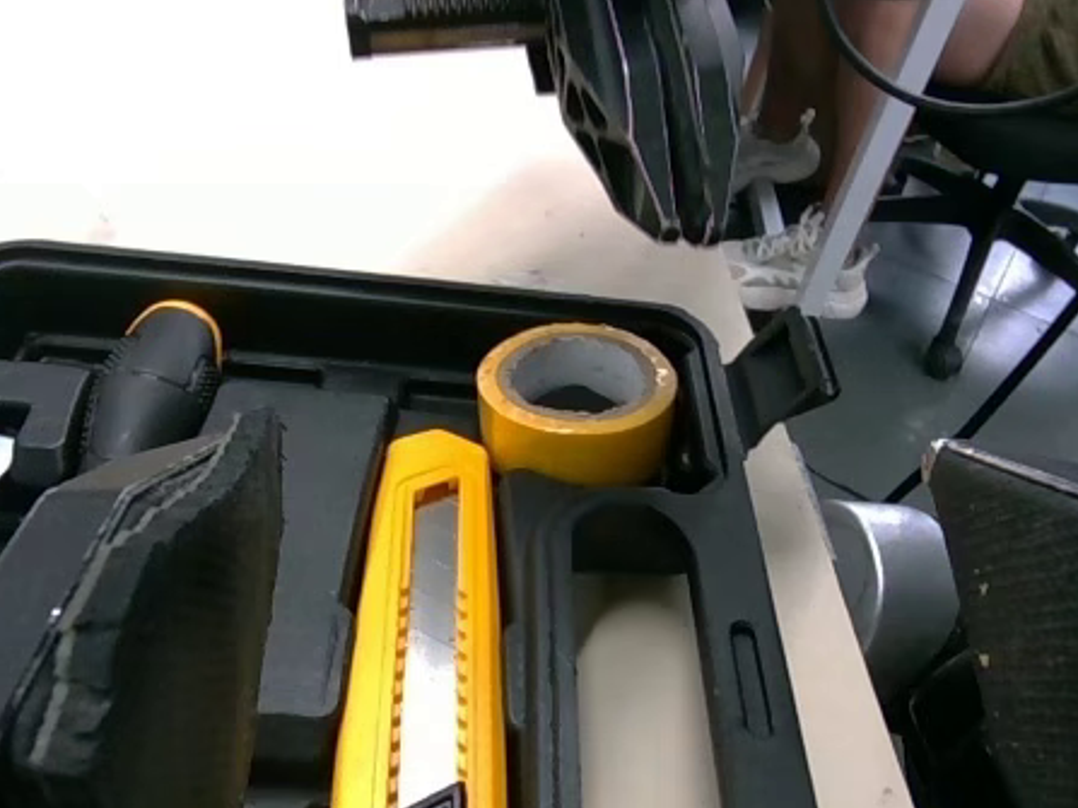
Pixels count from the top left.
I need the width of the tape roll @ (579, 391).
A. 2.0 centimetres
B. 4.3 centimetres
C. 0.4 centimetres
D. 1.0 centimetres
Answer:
B
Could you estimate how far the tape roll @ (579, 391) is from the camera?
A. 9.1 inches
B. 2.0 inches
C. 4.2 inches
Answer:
A
